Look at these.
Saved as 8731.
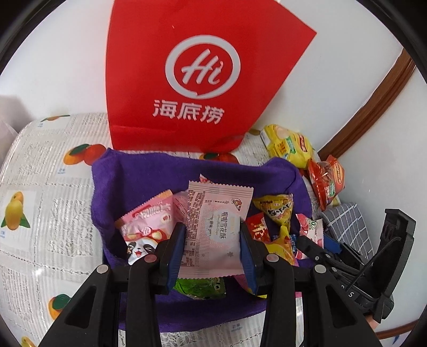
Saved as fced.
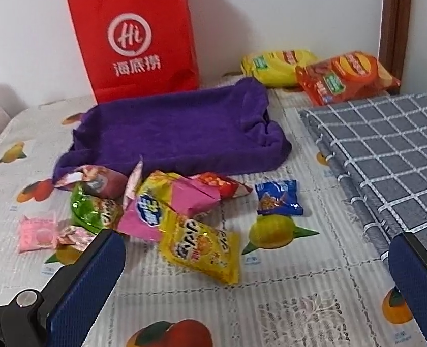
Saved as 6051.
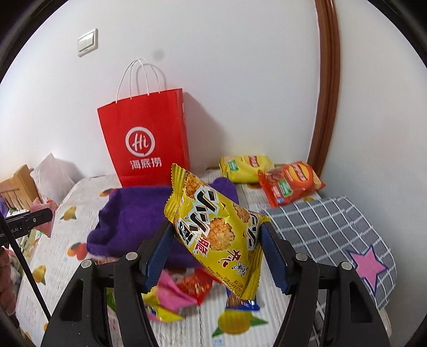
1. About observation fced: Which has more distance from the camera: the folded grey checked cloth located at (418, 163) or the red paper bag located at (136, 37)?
The red paper bag
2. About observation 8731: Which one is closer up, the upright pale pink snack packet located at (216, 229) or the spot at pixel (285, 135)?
The upright pale pink snack packet located at (216, 229)
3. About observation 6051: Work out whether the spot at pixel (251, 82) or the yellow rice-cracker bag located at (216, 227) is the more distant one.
The spot at pixel (251, 82)
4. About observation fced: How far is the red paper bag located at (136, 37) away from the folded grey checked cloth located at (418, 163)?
About 52.4 cm
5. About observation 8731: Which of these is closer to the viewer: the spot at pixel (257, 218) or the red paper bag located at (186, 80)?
The red paper bag located at (186, 80)
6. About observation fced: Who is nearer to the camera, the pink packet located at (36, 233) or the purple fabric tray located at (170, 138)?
The pink packet
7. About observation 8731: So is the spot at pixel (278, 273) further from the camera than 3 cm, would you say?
Yes
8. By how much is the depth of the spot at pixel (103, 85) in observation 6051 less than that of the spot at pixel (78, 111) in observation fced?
30.6 cm
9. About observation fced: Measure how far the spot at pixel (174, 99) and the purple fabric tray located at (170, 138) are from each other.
About 9.9 cm
